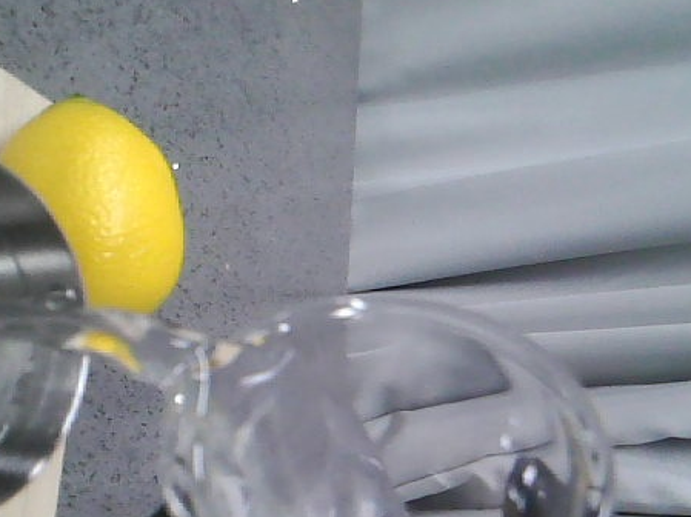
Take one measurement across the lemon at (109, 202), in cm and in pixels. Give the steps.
Real size ≈ 7.7 cm
Edges: (50, 106), (167, 296)
Size in the image = √((167 - 50)² + (296 - 106)²) = 223 px
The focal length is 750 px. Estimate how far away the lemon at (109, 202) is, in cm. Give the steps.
Depth = focal length · real size / size in the image = 750 · 7.7 / 223 = 25.9 cm
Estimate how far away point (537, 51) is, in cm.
68.5
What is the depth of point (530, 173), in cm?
63.6
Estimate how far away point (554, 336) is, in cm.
57.2
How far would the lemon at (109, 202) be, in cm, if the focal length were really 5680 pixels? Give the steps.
Depth = focal length · real size / size in the image = 5680 · 7.7 / 223 = 196.1 cm
